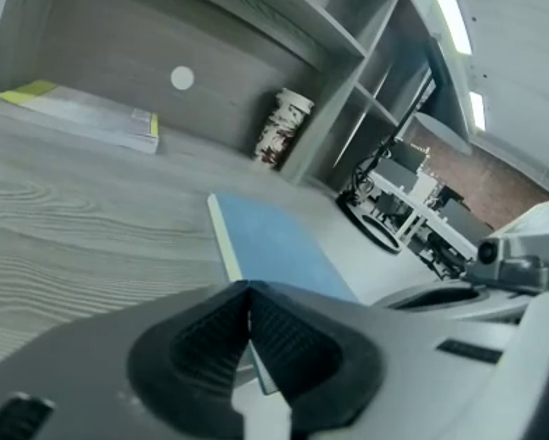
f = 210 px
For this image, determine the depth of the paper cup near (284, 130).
44.8 centimetres

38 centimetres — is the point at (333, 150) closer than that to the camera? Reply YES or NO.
NO

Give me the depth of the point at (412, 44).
45.6 centimetres

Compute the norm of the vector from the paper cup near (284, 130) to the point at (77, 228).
42.6 centimetres

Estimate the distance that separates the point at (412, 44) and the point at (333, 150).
43.6 centimetres

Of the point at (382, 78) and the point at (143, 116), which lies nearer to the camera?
the point at (143, 116)

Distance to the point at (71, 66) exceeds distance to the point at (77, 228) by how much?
9.9 centimetres

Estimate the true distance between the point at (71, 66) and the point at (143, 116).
18.6 centimetres

